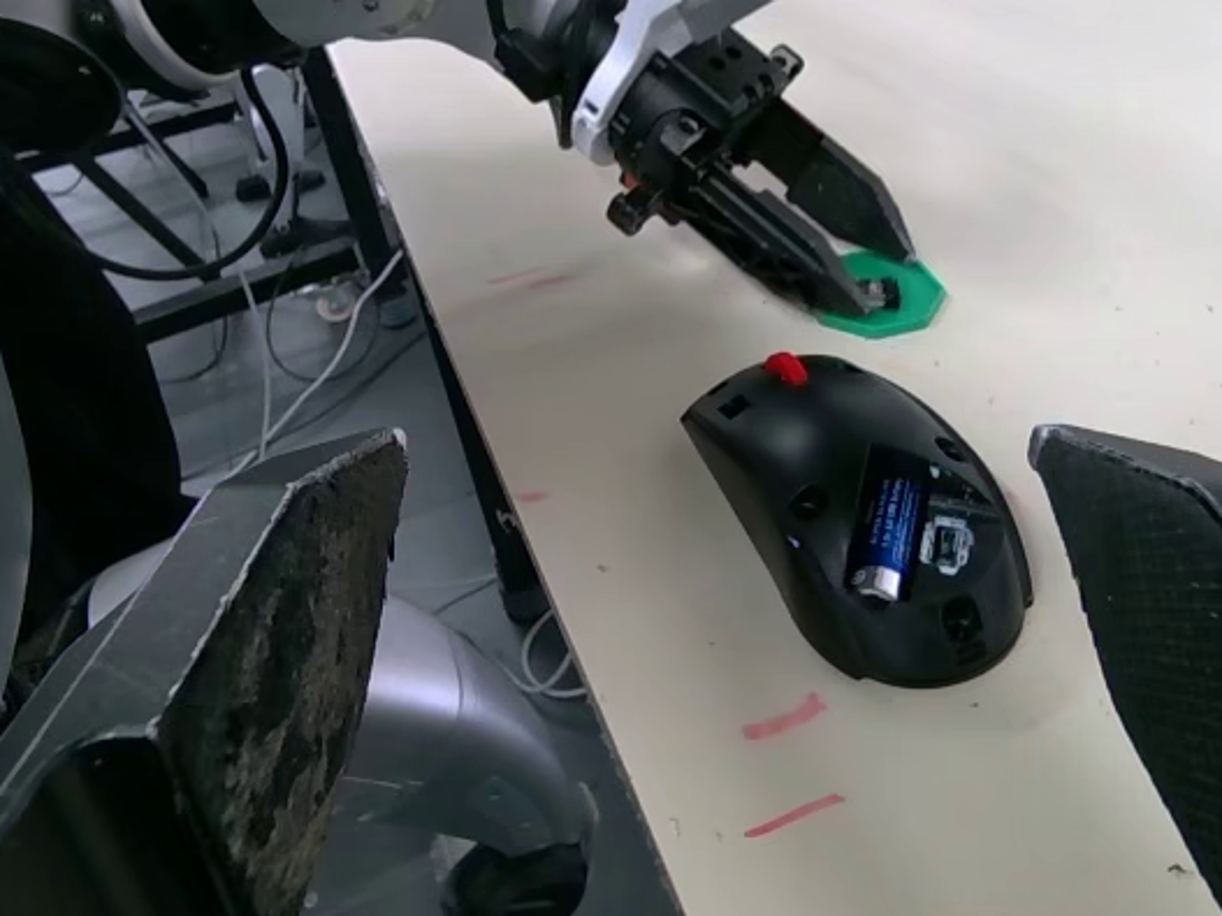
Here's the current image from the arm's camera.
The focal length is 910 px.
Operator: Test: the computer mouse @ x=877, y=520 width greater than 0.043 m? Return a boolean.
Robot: True
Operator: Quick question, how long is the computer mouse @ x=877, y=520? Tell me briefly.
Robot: Taking its longest dimension, the computer mouse @ x=877, y=520 measures about 0.097 m.
